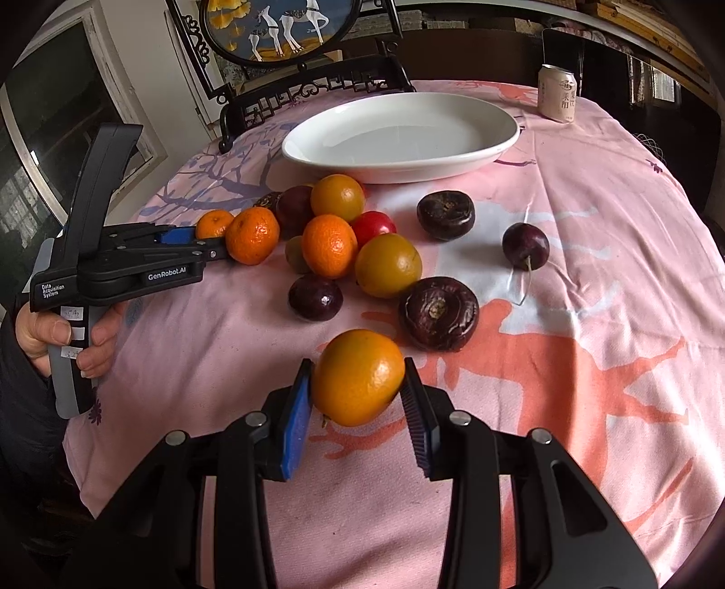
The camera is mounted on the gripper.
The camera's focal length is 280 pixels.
When point [359, 217] and point [336, 385] are compared by camera distance, the farther is point [359, 217].
Of point [285, 407] and point [563, 380], the one farther from the camera is point [563, 380].
From the lens, point [357, 59] is about 392 mm away.
From the viewpoint of this photo, point [247, 403] is 140 mm away.
Point [166, 308] has a depth from the camera of 207 mm.
The estimated distance from point [285, 407] to point [166, 308] is 195 mm.
